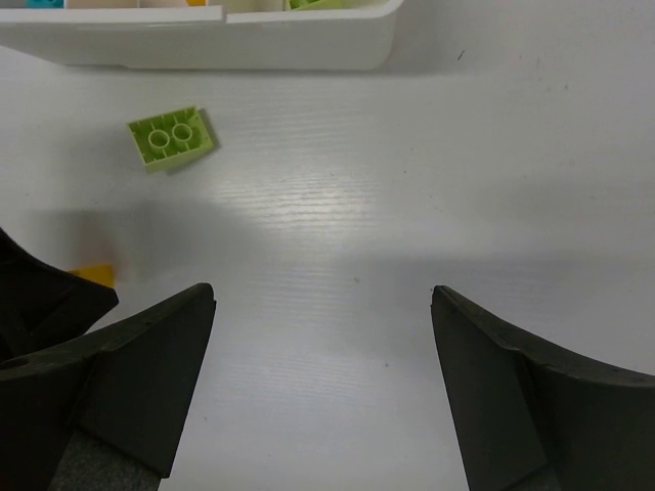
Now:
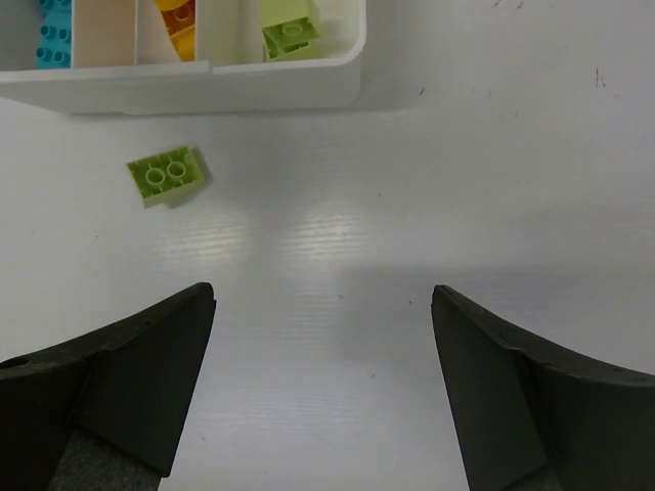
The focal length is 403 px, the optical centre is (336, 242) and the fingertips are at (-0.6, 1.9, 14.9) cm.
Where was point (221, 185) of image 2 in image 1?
[230, 152]
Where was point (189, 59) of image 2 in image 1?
[199, 4]
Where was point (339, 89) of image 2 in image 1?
[368, 48]
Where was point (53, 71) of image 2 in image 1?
[46, 10]
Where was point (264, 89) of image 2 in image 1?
[283, 44]
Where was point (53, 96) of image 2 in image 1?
[50, 44]
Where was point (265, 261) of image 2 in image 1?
[275, 237]
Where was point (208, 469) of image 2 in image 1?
[211, 449]
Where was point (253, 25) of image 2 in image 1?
out of view
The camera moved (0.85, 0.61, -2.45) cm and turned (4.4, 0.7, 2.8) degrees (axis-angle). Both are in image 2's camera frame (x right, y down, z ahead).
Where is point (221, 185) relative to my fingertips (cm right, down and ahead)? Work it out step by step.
Same point in image 1: (230, 152)
Lens distortion: small
Corrected for the turn = (230, 152) rotated by (-4.4, -0.7, -2.8) degrees = (223, 189)
Disparity in y = 189 - 185 = 4 px, too small to triangulate
Depth by eye ≈ 31.2 cm
Right of the camera = (x - centre x) × depth / focal length = (221 - 336) × 31.2 / 403 = -8.9 cm
Down from the camera = (y - centre y) × depth / focal length = (185 - 242) × 31.2 / 403 = -4.4 cm
From the fingertips = (right, down, depth) - fingertips = (-8.9, -4.4, 31.2) - (-0.6, 1.9, 14.9) = (-8.3, -6.3, 16.3) cm
If I closed now, would that point be between the fingertips? no
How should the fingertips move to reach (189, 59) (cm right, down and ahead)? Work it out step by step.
Same point in image 1: (199, 4)
Lens distortion: small
Corrected for the turn = (199, 4) rotated by (-4.4, -0.7, -2.8) degrees = (189, 50)
Disparity in y = 50 - 59 = -9 px, too small to triangulate
Depth by eye ≈ 29.6 cm
Right of the camera ≈ -10.9 cm
Down from the camera ≈ -13.6 cm
From the fingertips = (right, down, depth) - fingertips = (-10.9, -13.6, 29.6) - (-0.6, 1.9, 14.9) = (-10.3, -15.5, 14.7) cm
If I closed now, would that point be between the fingertips? no
